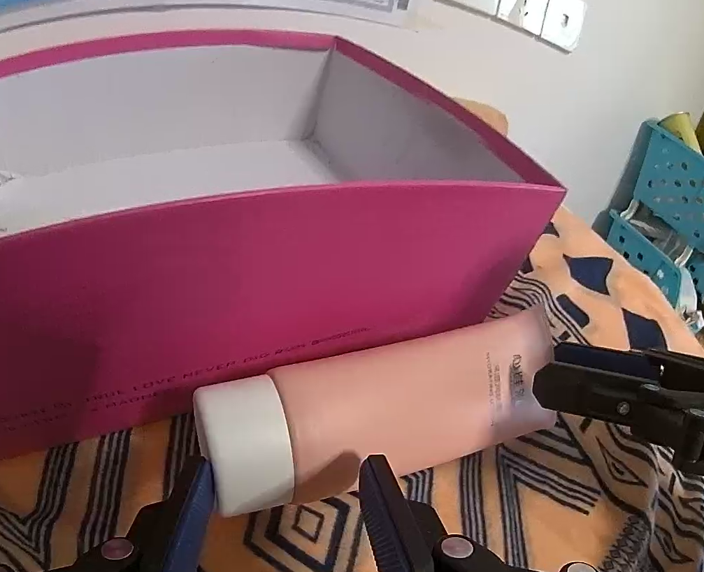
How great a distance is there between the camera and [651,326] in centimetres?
31.6

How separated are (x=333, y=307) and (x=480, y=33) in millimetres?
420

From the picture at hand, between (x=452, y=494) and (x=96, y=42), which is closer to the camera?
(x=452, y=494)

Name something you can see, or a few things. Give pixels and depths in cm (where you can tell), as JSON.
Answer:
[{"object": "white cap", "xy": [245, 445], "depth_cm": 11.3}, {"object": "blue plastic basket", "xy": [665, 214]}, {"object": "pink tube", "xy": [398, 411], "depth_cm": 13.9}, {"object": "open magenta box", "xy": [146, 312], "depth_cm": 11.5}]

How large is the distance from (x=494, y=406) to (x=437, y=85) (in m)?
0.394

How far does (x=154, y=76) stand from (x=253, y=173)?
10.7cm

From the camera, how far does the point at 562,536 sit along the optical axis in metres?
0.159

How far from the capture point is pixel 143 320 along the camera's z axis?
116mm

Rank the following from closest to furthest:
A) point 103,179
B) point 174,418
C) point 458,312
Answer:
point 174,418
point 458,312
point 103,179

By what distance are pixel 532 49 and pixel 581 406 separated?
487 millimetres

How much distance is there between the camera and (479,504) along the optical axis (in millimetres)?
164

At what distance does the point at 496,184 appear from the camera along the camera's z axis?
0.517ft

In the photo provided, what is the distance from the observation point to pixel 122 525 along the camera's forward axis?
0.392 ft

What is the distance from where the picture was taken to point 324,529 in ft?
0.463

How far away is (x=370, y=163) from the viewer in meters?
0.311

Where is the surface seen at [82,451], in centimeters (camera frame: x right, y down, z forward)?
(-10.7, 6.3, 13.7)

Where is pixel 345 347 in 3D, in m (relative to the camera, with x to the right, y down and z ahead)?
(-0.003, 0.027, 0.185)

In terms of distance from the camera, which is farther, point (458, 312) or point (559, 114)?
point (559, 114)
